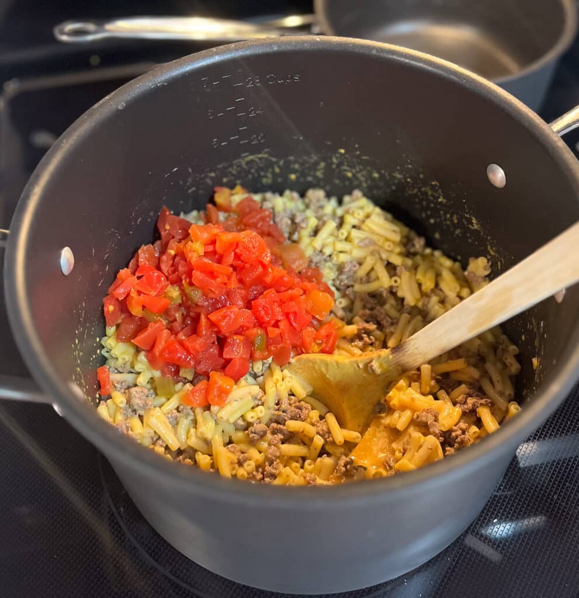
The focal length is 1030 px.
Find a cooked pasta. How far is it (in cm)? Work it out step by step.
Pixel: (263, 389)
Opposite edges: (102, 350), (515, 347)
Size in the image = √((515 - 102)² + (350 - 347)²) = 413 px
True size ≈ 22.6 cm
Distance = focal length · true size / size in the image = 1030 · 22.6 / 413 = 56.4 cm
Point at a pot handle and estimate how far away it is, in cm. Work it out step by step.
Pixel: (178, 28)
Opposite edges: (54, 30), (315, 20)
Size in the image = √((315 - 54)² + (30 - 20)²) = 261 px
True size ≈ 17.5 cm
Distance = focal length · true size / size in the image = 1030 · 17.5 / 261 = 69.1 cm
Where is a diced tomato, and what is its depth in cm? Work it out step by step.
Pixel: (220, 296)
Opposite edges: (103, 302), (331, 293)
Size in the image = √((331 - 103)² + (302 - 293)²) = 228 px
True size ≈ 12.6 cm
Distance = focal length · true size / size in the image = 1030 · 12.6 / 228 = 56.9 cm
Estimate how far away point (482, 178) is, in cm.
56.3
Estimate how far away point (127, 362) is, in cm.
56.4
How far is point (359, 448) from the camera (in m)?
0.543
